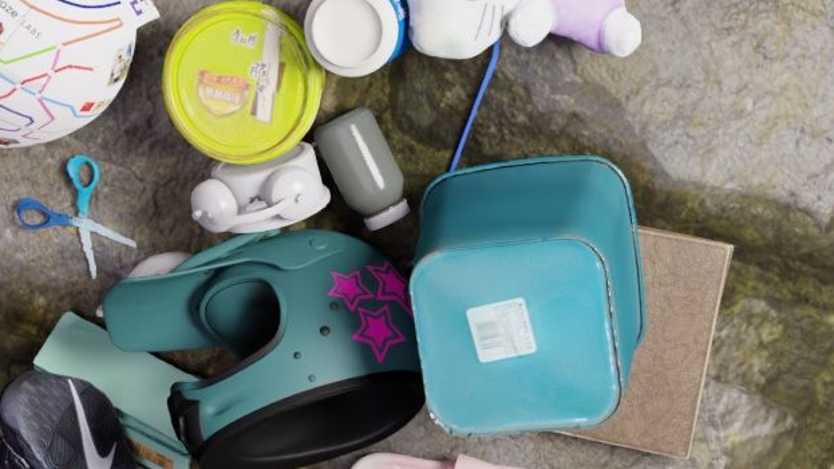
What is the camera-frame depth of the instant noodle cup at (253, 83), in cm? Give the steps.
Edges: (242, 0), (242, 165)
Actual span parallel to the image plane ≈ 15.1 cm
Span in the image = 165 − 0 = 165 px
Focal length ≈ 1230 px
Distance = focal length × actual span ÷ span in the image = 1230 × 15.1 ÷ 165 = 112.6 cm
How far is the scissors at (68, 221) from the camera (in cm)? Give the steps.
Edges: (67, 162), (136, 247)
Actual span parallel to the image plane ≈ 11.1 cm
Span in the image = √((136 − 67)² + (247 − 162)²) = 109 px
Distance = focal length × actual span ÷ span in the image = 1230 × 11.1 ÷ 109 = 125.3 cm
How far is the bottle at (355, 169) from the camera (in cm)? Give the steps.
Edges: (337, 116), (391, 224)
Actual span parallel to the image plane ≈ 11.2 cm
Span in the image = √((391 − 337)² + (224 − 116)²) = 121 px
Distance = focal length × actual span ÷ span in the image = 1230 × 11.2 ÷ 121 = 113.9 cm
